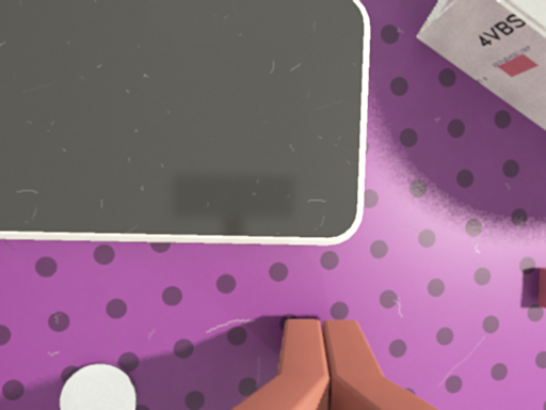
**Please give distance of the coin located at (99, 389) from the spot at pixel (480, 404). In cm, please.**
11.4 cm

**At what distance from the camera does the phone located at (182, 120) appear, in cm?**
I'd estimate 8.9 cm.

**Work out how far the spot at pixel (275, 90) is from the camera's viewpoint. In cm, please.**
That's 9.1 cm.

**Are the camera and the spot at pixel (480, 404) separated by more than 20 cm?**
No

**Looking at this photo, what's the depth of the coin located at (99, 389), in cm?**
Maybe 9.4 cm.

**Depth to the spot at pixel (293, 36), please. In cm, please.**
It's 9.1 cm away.

